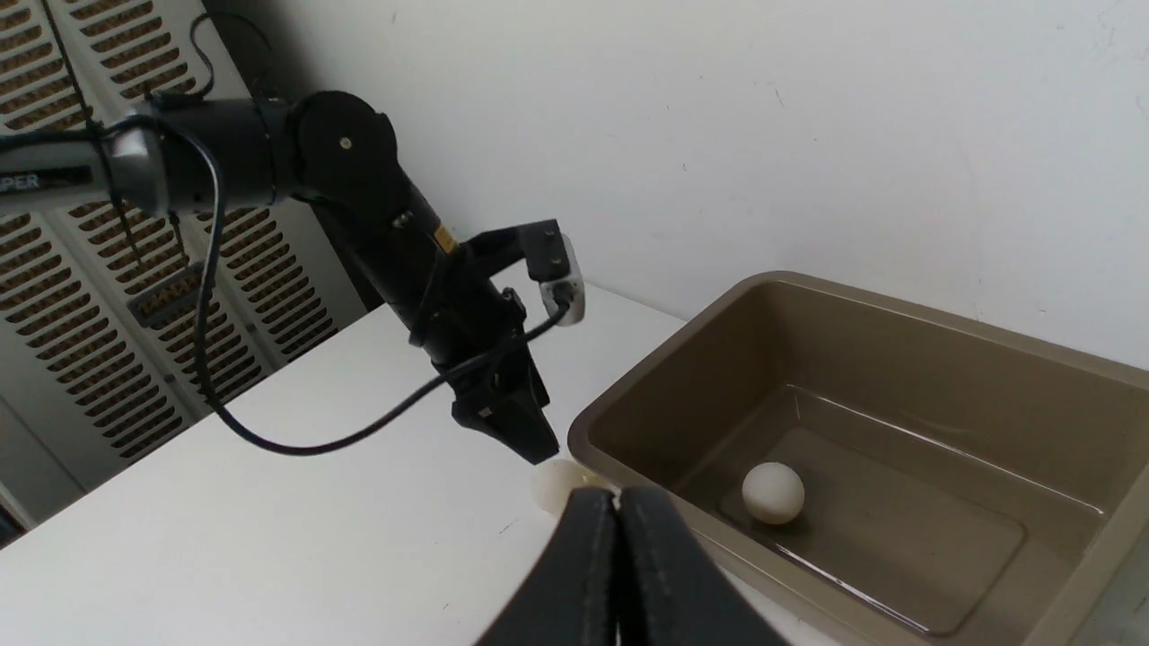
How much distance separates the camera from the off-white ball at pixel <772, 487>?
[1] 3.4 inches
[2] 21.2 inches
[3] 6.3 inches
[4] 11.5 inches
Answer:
[2]
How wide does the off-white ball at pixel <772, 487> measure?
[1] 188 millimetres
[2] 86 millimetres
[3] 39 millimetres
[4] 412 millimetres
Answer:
[3]
